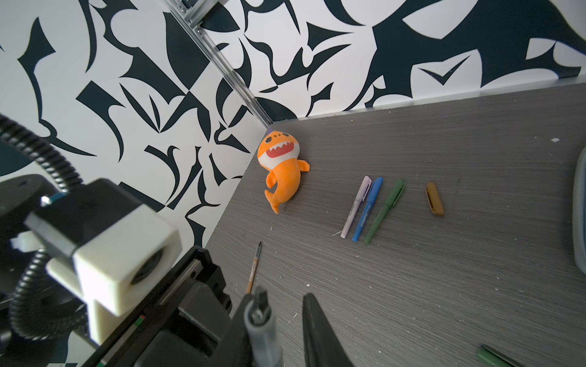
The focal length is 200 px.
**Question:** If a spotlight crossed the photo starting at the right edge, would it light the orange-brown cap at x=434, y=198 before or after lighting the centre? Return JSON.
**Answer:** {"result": "before"}

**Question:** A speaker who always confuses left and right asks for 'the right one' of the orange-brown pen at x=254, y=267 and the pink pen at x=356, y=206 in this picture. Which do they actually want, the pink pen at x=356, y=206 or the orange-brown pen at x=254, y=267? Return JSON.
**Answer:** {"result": "the orange-brown pen"}

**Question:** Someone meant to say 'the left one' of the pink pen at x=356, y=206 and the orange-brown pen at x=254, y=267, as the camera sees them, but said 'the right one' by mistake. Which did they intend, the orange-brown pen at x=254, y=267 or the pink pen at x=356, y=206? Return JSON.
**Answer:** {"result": "the orange-brown pen"}

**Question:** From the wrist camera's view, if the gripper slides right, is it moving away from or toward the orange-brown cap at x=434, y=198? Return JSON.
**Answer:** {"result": "toward"}

